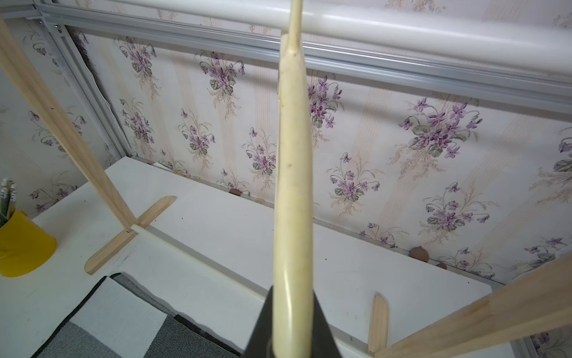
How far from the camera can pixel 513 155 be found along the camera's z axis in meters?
0.341

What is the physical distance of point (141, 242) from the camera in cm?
49.9

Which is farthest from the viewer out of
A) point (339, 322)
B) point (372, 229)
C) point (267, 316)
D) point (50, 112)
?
point (372, 229)

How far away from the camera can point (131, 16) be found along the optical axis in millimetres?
411

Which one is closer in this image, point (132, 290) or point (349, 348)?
point (349, 348)

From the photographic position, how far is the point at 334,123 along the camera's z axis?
0.427 m

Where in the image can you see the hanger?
(293,187)

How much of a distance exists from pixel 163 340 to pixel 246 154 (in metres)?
0.399

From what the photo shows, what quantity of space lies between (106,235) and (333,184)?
22.51 inches

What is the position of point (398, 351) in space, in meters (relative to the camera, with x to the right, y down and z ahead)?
(0.154, 0.218, 0.278)

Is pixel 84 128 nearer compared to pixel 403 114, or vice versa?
pixel 403 114

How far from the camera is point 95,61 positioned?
56.6 cm

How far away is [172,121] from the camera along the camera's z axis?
59.4cm

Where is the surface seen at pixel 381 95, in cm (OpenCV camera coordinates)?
(17.2, -13.9, 36.6)

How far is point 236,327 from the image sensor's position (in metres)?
0.389

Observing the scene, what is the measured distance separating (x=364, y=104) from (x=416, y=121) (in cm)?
9.5

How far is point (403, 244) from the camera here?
53.5 centimetres
